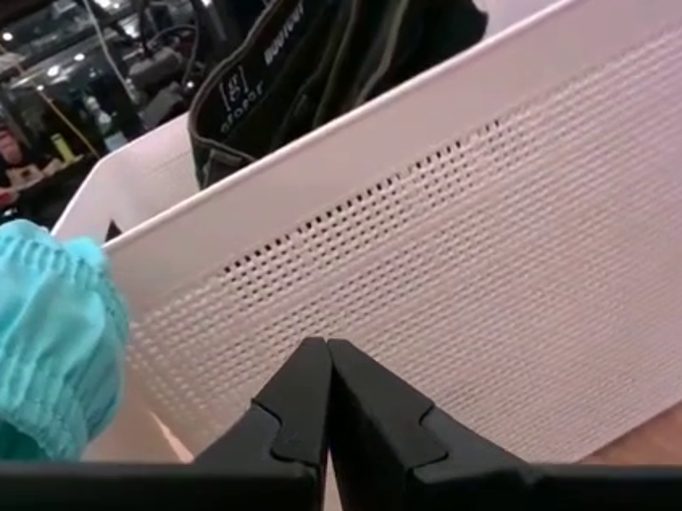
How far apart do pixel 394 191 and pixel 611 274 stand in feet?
0.35

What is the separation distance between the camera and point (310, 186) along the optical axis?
0.16 m

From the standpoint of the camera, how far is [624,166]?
207 millimetres

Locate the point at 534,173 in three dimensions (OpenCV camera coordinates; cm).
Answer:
(6.7, -2.9, 19.3)

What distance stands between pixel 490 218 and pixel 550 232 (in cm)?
2.8

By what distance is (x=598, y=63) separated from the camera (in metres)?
0.19

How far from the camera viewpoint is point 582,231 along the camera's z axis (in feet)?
0.69

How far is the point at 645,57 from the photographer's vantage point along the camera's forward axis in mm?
194

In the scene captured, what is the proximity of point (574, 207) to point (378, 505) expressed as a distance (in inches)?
6.59

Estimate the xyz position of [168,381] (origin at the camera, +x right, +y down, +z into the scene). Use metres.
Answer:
(-0.059, 0.043, 0.170)

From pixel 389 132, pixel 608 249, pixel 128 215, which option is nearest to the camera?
pixel 389 132

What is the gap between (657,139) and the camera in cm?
20.8

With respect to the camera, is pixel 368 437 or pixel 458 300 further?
pixel 458 300

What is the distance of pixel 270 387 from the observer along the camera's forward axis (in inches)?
3.01

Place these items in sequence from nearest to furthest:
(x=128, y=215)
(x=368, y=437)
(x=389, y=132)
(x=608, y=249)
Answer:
(x=368, y=437) < (x=389, y=132) < (x=608, y=249) < (x=128, y=215)

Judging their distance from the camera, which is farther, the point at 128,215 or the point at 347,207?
the point at 128,215

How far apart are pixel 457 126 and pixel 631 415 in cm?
17.7

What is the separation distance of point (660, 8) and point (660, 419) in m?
0.19

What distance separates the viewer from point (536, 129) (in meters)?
0.19

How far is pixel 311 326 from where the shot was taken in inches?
7.16

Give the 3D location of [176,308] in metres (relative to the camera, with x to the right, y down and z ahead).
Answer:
(-0.053, 0.017, 0.162)
